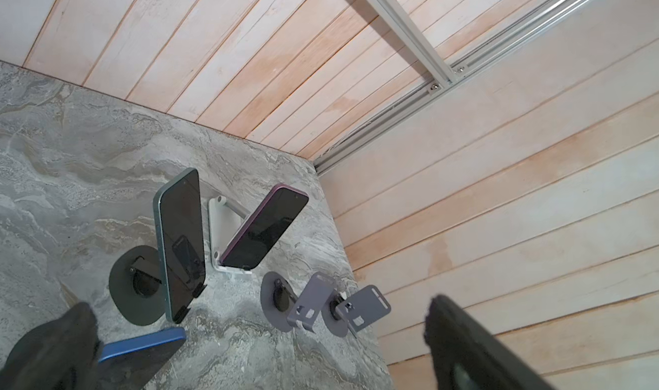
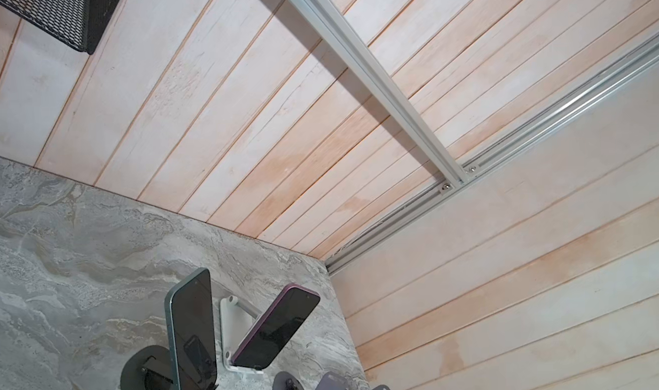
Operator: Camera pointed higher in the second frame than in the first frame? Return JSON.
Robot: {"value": "yes"}
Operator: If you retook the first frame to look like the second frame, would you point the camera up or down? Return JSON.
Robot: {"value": "up"}
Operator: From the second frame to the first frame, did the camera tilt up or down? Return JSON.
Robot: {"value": "down"}
